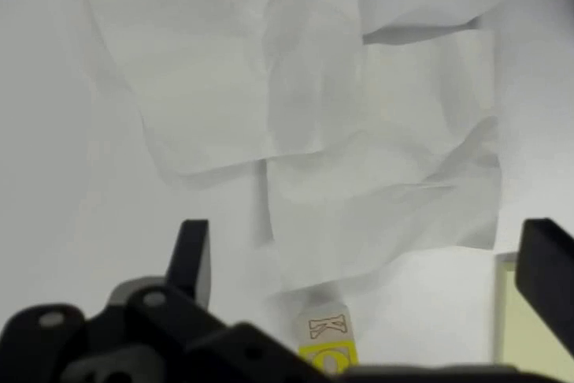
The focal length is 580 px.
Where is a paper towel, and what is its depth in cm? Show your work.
Location: (393, 194)
Edges: (269, 176), (495, 142)
Span in pixels = sqrt((495 - 269)**2 + (176 - 142)**2) = 229 px
Physical span ~ 11.7 cm
Distance = focal length * physical span / span in pixels = 580 * 11.7 / 229 = 29.6 cm
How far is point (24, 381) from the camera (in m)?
0.092
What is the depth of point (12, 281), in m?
0.338
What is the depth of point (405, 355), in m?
0.345
